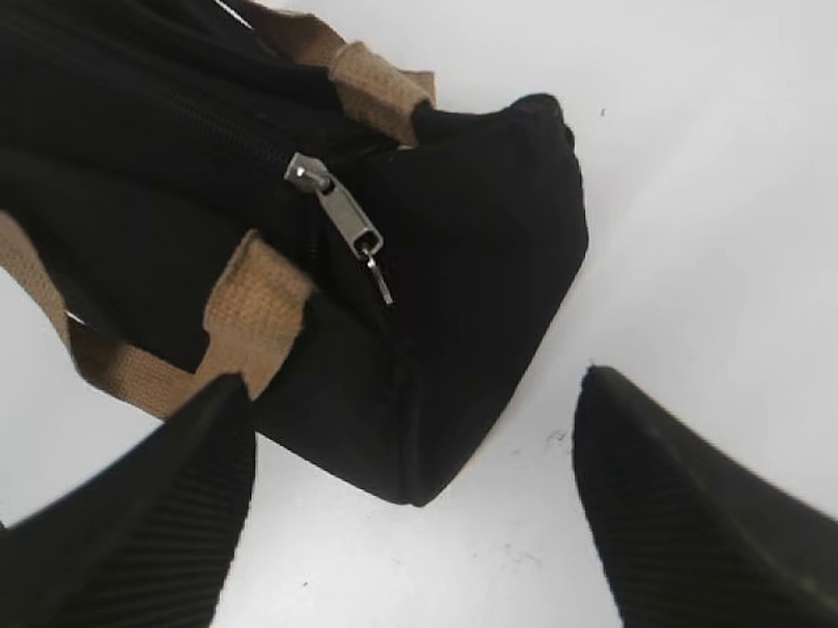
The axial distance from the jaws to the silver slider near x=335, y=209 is 6 centimeters.
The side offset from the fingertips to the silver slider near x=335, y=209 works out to 2 centimeters left.
